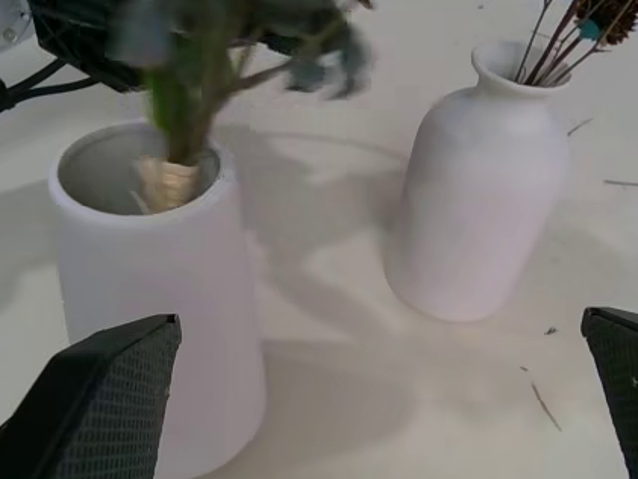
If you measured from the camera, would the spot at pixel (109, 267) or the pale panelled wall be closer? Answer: This photo doesn't show any pale panelled wall.
So how far is the spot at pixel (417, 431) from the spot at pixel (497, 49) (inches)? A rough figure will do. Answer: 7 inches
